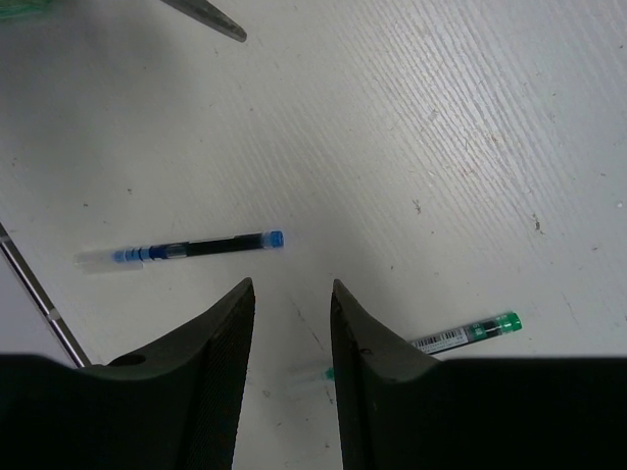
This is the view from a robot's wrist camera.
Relative to the green pen at (467, 331), how far back does pixel (94, 155) sit? In centimeters, please. A rough figure will do. ~3 cm
Not the pixel distance, the real one: how far is the blue pen at (186, 250) from pixel (94, 155)? In centimeters, please. A rough figure will do. ~9 cm
What's the camera's distance to the blue pen at (186, 250)? In centimeters, please. A rough figure will do. ~24 cm
So how far away from us is pixel (272, 441) in this picture? In centimeters, please. A rough figure will do. ~26 cm
